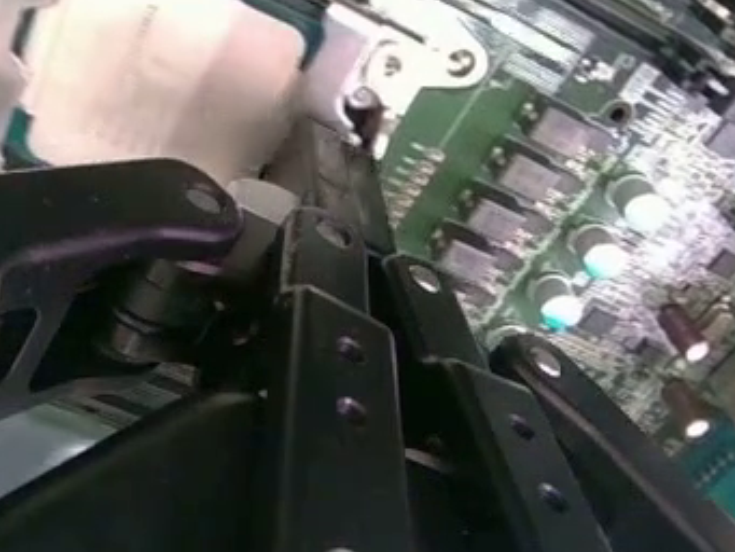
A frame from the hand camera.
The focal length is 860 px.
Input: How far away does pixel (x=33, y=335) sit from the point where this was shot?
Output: 4 inches
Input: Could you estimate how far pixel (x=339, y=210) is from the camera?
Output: 5 inches
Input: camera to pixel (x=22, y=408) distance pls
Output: 4 inches
